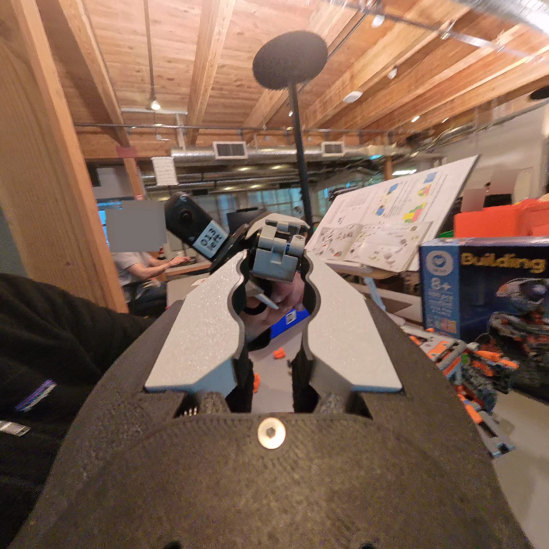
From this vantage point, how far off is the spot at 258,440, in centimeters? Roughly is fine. Around 5 cm.
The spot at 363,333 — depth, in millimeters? Around 78 mm.
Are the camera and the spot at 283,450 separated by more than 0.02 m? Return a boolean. True
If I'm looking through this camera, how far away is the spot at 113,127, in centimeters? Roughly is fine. Around 408 cm.
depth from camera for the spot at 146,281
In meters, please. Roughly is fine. Around 2.00 m.
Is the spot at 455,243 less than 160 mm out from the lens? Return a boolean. False
